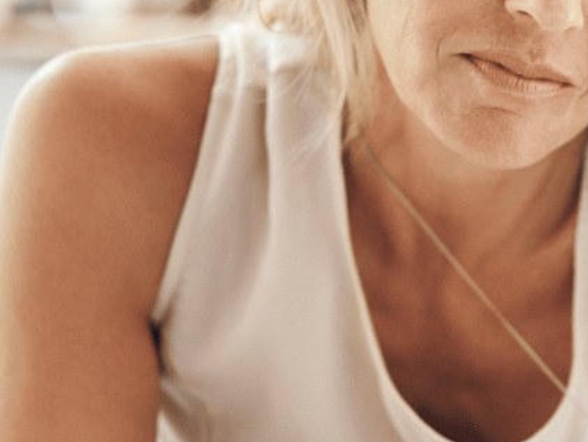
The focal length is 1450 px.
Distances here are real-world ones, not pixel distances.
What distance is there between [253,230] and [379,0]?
0.59ft

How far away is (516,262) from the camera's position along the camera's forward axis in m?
1.08

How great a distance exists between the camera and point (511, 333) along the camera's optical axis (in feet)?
3.45

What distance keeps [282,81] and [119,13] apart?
214 cm

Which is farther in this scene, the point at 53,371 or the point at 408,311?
the point at 408,311

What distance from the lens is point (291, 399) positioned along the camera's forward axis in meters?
1.00

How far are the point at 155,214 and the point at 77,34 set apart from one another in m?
2.17

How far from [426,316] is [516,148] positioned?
8.2 inches

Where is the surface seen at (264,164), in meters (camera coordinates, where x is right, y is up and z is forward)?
(-0.02, 0.04, 1.02)

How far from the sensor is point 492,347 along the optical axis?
105 centimetres

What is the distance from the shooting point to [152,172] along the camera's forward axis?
3.20 ft

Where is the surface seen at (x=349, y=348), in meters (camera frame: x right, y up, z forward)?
(0.04, -0.09, 1.00)

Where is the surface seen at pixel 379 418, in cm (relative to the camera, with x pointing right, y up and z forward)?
(6, -14, 100)

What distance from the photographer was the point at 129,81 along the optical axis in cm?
99

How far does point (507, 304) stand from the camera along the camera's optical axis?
1065 mm

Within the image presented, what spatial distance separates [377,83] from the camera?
1.04 metres

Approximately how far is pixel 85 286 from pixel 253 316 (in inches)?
4.7

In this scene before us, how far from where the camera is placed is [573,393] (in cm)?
97

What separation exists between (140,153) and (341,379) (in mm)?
201
